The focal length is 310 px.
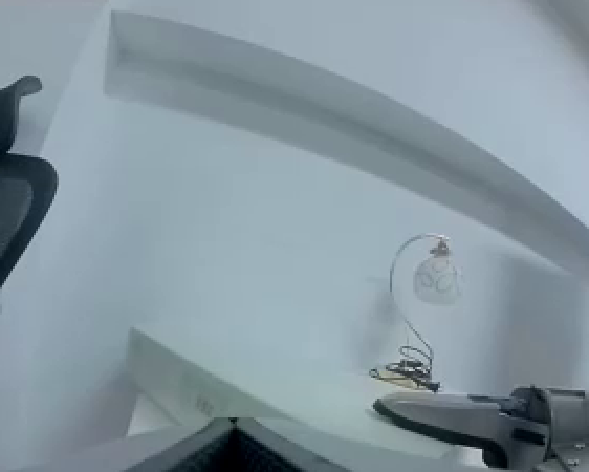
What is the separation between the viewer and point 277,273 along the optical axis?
81.6cm

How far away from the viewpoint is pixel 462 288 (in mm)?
822

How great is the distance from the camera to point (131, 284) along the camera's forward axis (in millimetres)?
674

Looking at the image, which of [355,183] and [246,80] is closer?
[246,80]

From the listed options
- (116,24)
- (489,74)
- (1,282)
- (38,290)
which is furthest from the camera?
(489,74)

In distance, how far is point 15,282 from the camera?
1.508 ft

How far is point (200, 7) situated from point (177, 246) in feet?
2.001

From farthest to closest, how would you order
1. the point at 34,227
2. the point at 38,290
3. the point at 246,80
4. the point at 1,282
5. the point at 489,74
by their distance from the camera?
the point at 489,74
the point at 246,80
the point at 38,290
the point at 34,227
the point at 1,282

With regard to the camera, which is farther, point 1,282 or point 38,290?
point 38,290

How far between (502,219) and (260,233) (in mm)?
987

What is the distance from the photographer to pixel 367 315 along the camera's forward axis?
899 millimetres

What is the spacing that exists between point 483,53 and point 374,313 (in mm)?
1060

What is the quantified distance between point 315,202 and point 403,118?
36.8 cm

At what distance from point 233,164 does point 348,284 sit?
45.5 centimetres

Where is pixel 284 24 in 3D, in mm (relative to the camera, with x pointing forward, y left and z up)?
(758, 9, 555)

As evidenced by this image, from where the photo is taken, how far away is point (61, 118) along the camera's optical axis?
1.719 ft

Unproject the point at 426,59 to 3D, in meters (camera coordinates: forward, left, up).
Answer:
(0.937, -0.430, 0.552)

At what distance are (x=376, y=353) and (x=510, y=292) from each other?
2.230 feet

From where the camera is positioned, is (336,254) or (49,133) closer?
(49,133)

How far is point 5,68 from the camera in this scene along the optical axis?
46.3 centimetres

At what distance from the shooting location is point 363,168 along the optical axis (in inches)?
38.08

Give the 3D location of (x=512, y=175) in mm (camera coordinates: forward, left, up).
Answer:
(1055, -778, 219)

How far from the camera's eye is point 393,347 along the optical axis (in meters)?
0.916
